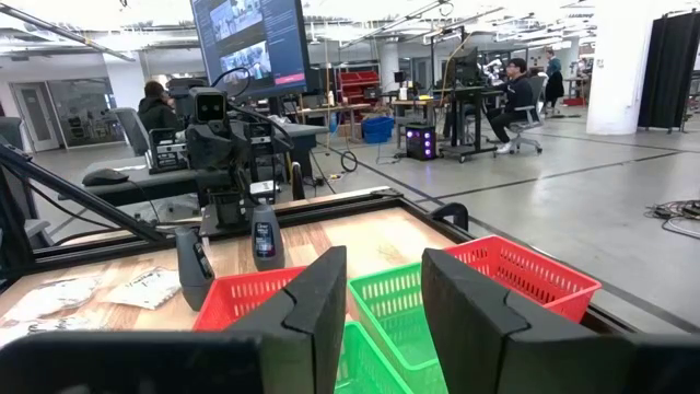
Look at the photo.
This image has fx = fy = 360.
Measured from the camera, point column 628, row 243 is 95.4 in away.
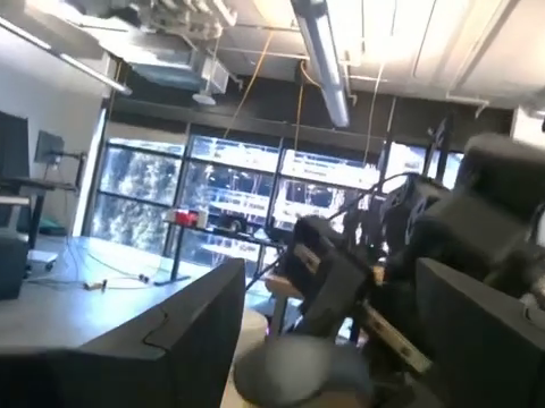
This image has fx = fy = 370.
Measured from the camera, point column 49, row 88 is 181.7 in away.
